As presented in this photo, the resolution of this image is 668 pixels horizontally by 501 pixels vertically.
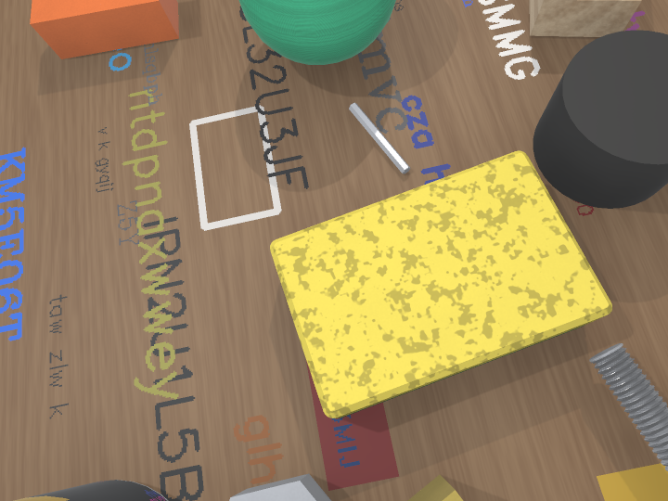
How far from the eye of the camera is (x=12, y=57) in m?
0.246

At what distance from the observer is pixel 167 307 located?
0.196m

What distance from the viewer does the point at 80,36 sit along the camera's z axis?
9.08 inches

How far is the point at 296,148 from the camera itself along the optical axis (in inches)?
8.40

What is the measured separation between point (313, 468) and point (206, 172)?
0.419 feet

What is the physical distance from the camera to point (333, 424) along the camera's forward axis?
176 mm

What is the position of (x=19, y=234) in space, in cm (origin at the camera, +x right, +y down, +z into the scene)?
(-13.6, -0.7, 21.3)

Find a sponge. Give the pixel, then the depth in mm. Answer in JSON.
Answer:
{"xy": [434, 283], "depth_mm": 162}

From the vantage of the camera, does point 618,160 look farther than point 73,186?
No

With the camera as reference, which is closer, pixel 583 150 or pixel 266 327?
pixel 583 150

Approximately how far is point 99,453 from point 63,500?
4.9cm

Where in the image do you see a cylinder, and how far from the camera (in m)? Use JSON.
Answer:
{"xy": [609, 122], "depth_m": 0.164}

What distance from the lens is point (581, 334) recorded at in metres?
0.178

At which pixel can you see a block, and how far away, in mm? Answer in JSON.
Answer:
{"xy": [103, 24], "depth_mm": 226}

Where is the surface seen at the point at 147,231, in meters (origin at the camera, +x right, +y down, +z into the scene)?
(-0.078, -0.008, 0.207)

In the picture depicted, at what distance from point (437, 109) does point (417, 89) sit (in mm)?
13

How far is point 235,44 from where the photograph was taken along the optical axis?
23.5 centimetres

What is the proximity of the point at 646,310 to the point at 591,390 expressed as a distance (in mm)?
36

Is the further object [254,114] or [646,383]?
[254,114]

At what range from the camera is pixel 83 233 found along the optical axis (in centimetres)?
21.0
